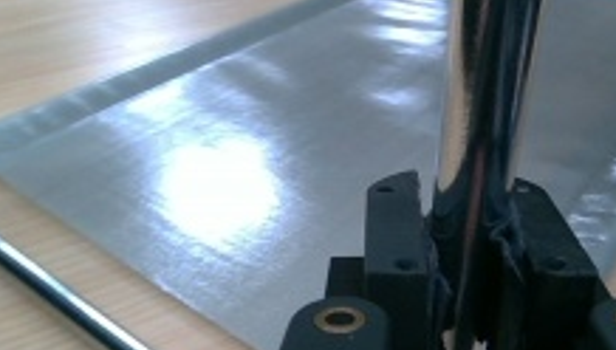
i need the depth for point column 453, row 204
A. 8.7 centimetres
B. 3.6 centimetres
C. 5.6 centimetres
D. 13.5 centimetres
A. 8.7 centimetres

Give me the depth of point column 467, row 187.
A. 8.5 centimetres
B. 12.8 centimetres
A. 8.5 centimetres

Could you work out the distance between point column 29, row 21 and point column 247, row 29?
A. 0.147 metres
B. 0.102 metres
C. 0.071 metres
A. 0.147 metres

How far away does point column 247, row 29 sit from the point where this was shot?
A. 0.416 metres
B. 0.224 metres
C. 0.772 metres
A. 0.416 metres

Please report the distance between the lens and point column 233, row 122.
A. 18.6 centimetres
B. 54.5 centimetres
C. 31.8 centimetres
C. 31.8 centimetres

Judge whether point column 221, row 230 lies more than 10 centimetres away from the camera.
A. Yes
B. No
A. Yes

